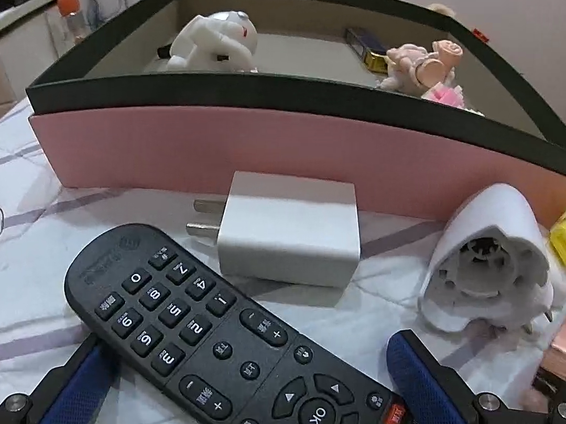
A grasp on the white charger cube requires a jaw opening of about 4.9 cm.
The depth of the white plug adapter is 10.3 cm.
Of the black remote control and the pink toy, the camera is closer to the black remote control.
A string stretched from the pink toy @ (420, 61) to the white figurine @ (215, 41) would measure 11.9 cm.
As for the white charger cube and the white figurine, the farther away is the white figurine.
